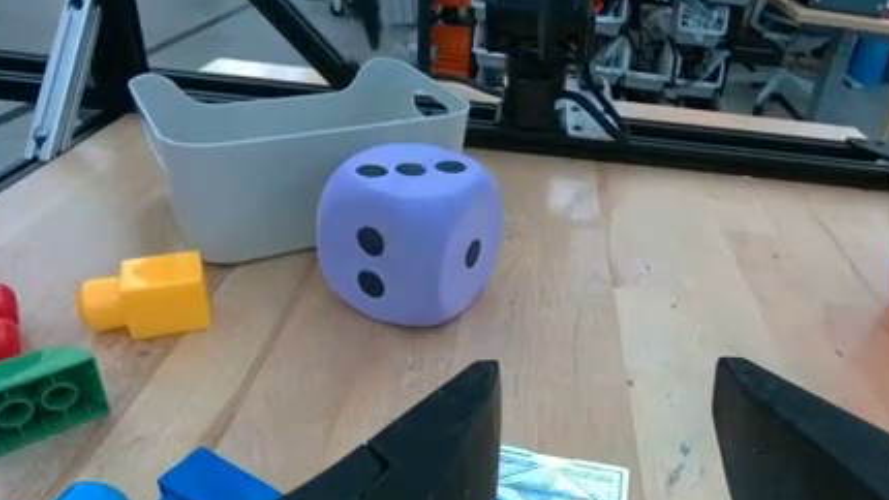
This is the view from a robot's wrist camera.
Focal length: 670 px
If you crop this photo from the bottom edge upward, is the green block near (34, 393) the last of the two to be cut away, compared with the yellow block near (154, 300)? no
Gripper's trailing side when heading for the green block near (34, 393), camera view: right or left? right
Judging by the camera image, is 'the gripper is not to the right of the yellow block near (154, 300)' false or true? false
